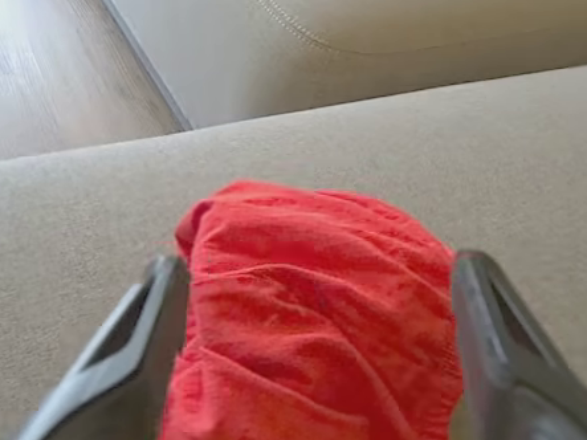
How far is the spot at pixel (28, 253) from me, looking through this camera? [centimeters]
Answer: 37
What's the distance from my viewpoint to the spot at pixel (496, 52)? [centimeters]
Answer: 67
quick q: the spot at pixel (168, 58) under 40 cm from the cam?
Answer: no
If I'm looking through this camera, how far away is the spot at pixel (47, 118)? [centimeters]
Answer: 99
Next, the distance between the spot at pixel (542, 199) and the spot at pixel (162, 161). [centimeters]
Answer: 26
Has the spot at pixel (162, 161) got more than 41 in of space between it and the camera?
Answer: no
